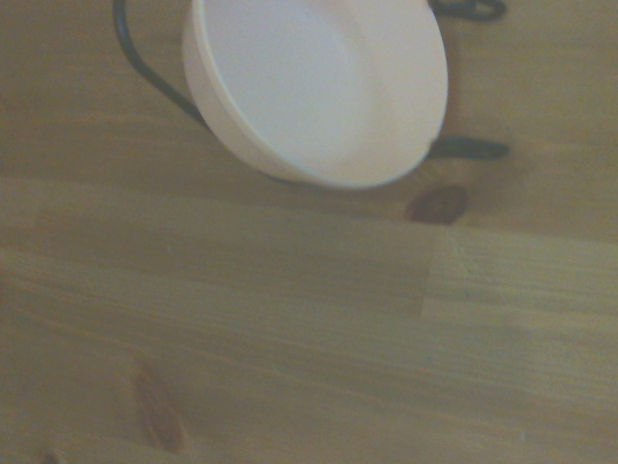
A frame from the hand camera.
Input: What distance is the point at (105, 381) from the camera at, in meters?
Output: Approximately 0.396 meters
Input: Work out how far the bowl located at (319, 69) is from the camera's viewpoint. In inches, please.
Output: Approximately 12.8 inches
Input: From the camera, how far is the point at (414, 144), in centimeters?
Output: Approximately 31.8 centimeters
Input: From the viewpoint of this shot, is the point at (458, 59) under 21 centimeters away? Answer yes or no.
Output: No
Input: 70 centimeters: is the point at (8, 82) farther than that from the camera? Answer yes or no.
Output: No
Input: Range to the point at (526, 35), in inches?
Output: Approximately 12.8 inches
